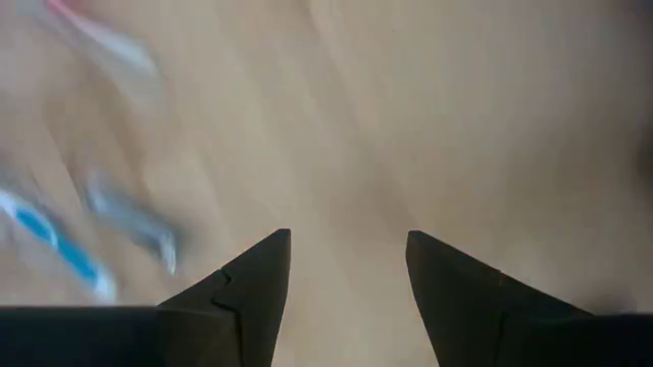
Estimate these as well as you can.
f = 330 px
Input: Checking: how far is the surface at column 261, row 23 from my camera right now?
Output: Looks like 6.8 in.
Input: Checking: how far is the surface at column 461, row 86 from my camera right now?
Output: Looks like 6.0 in.
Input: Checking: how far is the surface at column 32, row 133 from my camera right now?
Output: Looks like 8.7 in.
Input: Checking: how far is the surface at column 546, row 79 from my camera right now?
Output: Looks like 5.7 in.
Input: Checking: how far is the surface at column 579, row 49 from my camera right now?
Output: Looks like 5.5 in.
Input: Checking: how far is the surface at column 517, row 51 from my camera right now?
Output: Looks like 5.7 in.
